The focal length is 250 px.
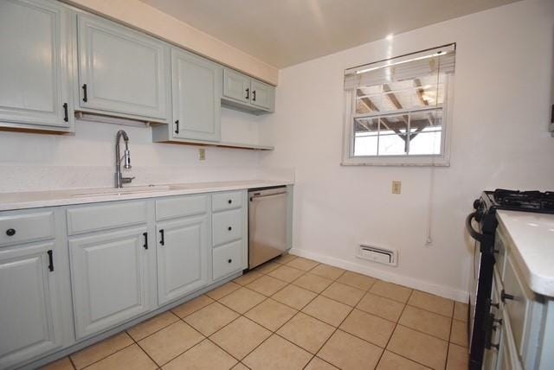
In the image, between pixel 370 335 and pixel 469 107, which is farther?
pixel 469 107

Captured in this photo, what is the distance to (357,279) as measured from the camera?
2473mm

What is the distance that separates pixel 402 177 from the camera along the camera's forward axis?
2311 millimetres

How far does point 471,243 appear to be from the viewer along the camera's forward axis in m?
2.04

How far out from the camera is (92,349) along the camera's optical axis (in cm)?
152

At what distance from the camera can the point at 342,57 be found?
8.52 feet

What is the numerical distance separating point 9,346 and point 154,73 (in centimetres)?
187

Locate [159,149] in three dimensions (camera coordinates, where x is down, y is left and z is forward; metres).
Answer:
(-0.33, 1.11, 2.38)

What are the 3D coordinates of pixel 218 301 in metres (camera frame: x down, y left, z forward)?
(0.96, 0.48, 2.08)

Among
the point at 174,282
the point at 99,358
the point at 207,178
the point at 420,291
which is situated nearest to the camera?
the point at 99,358

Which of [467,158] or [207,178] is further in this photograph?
[207,178]

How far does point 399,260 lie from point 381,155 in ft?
3.34

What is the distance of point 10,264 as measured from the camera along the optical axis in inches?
48.9

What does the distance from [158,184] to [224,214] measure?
0.71 metres

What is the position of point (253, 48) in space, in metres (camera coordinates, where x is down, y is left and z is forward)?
(-1.40, 0.24, 2.57)

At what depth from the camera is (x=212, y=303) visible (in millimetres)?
2035

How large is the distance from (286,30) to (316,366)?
2.53 metres

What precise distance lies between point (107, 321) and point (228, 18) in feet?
7.74

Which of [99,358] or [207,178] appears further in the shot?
[207,178]

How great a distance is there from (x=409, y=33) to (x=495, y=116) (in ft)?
3.29

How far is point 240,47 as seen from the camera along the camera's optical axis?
2.54 m

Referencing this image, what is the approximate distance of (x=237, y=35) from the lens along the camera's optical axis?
231cm

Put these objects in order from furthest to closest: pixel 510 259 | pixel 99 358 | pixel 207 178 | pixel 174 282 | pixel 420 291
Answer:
pixel 207 178 → pixel 420 291 → pixel 174 282 → pixel 99 358 → pixel 510 259
